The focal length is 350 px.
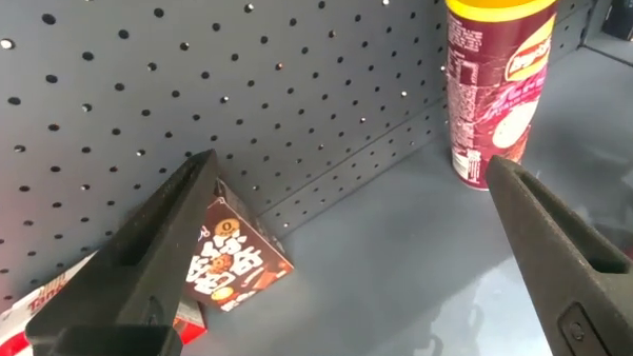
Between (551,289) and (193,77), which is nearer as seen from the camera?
(551,289)

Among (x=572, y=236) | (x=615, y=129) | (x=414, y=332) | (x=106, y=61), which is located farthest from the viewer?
(x=615, y=129)

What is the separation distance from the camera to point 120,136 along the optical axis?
0.845ft

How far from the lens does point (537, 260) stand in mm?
94

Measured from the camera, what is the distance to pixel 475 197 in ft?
1.20

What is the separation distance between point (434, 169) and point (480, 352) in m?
0.20

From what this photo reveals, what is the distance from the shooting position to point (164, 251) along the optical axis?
8.7 centimetres

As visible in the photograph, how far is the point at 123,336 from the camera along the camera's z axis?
63 mm

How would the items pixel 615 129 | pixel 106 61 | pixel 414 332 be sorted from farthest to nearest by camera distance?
1. pixel 615 129
2. pixel 414 332
3. pixel 106 61

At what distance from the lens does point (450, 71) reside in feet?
0.90

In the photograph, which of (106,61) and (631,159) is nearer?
(106,61)

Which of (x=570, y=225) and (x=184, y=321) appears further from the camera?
(x=184, y=321)

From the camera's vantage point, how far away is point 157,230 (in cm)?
9.2

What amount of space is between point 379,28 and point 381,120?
0.312ft

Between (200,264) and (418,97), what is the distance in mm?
270

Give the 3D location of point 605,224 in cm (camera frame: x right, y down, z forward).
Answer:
(26.6, 4.3, 31.0)

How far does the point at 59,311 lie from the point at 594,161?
1.453 ft

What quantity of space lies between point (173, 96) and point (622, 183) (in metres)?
0.41

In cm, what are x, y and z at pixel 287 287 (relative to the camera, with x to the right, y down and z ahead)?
(-3.1, 11.7, 37.0)

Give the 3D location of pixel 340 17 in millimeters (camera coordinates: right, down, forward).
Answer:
(19, -126, 274)

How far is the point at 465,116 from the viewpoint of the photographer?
29.2 centimetres

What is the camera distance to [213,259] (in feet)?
1.01
